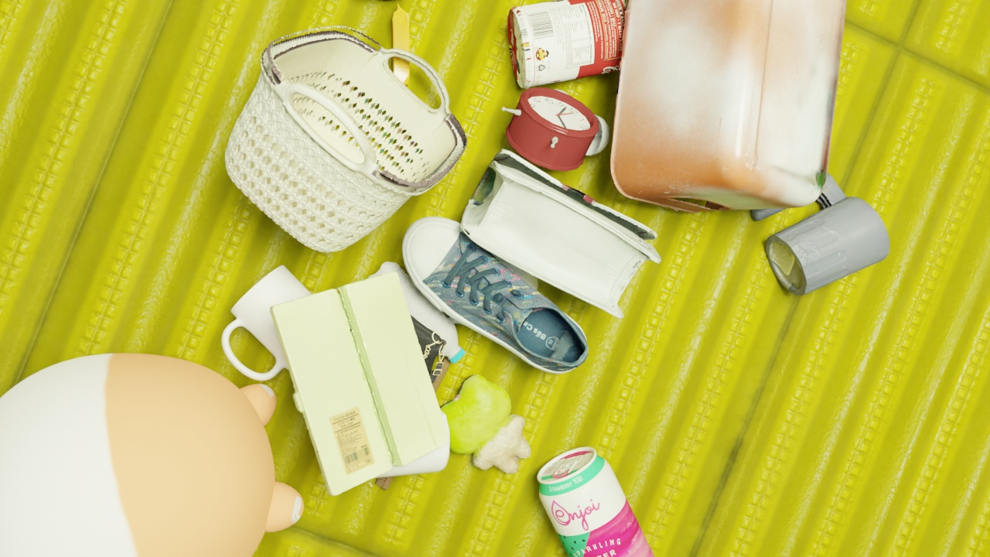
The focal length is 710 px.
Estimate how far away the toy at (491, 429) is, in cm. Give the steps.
Endpoints: (481, 375), (481, 469)
Actual size ≈ 10.8 cm
Size in pixels = 469 - 375 = 94 px
Depth = focal length × actual size / size in pixels = 710 × 10.8 / 94 = 81.6 cm
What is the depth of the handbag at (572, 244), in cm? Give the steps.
Endpoints: (488, 167), (660, 262)
Actual size ≈ 21.1 cm
Size in pixels = √((660 - 488)² + (262 - 167)²) = 196 px
Depth = focal length × actual size / size in pixels = 710 × 21.1 / 196 = 76.4 cm
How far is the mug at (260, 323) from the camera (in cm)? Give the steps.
Endpoints: (283, 265), (248, 378)
Actual size ≈ 12.6 cm
Size in pixels = √((283 - 248)² + (378 - 265)²) = 118 px
Depth = focal length × actual size / size in pixels = 710 × 12.6 / 118 = 75.8 cm
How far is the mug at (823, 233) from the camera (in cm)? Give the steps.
Endpoints: (868, 203), (788, 291)
Actual size ≈ 13.9 cm
Size in pixels = √((868 - 788)² + (291 - 203)²) = 119 px
Depth = focal length × actual size / size in pixels = 710 × 13.9 / 119 = 82.9 cm
